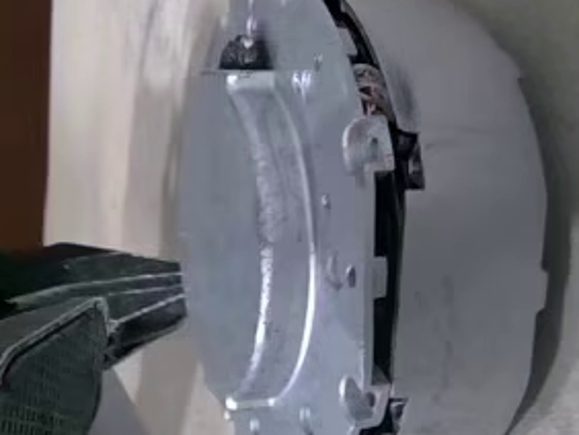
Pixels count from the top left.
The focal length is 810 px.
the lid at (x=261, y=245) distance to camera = 11.6 centimetres
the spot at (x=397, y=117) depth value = 10.0 centimetres
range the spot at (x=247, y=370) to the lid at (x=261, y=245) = 2.7 centimetres
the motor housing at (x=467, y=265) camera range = 10.3 centimetres
